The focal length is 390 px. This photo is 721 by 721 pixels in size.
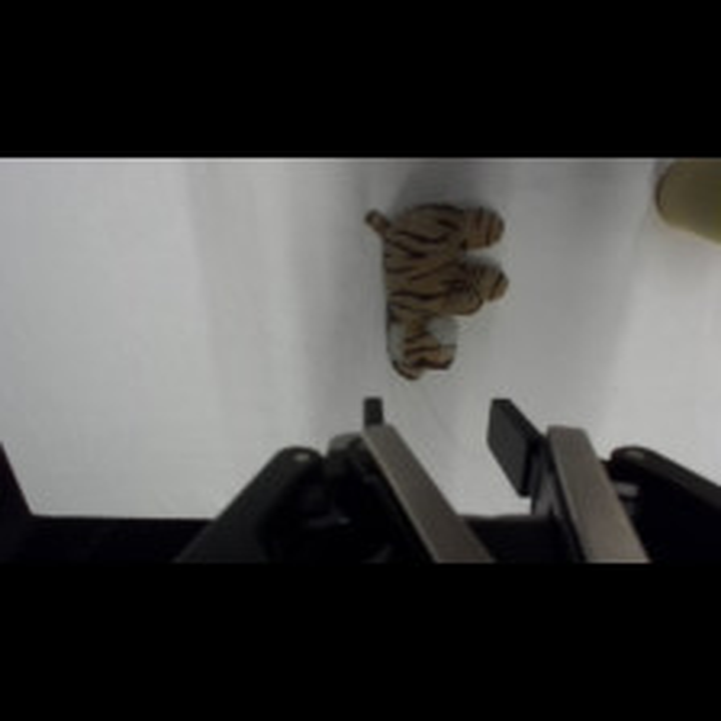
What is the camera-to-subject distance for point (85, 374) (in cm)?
39.1

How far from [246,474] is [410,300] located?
0.890ft

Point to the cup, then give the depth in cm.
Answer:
(693,197), 25.7 cm

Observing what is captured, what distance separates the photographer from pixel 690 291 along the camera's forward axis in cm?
32.0

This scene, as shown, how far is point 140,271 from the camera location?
346 millimetres

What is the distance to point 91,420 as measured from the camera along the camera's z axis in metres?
0.412

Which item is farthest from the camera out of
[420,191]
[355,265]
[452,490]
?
[452,490]

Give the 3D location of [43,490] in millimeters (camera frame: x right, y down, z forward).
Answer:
(-373, 148, 456)

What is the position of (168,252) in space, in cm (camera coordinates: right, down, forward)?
(-16.7, -9.8, 33.8)

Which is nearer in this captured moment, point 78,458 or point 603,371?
point 603,371

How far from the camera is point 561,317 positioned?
1.100ft

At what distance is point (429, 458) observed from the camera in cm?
39.9

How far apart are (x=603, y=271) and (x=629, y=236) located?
31 mm

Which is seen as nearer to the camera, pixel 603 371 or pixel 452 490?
pixel 603 371

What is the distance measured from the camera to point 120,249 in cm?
34.0

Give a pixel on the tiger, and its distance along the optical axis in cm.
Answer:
[436, 288], 27.5 cm

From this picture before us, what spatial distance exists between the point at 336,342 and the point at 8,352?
0.329 meters

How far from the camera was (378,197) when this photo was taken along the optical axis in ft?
1.016

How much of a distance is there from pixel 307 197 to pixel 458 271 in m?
0.137
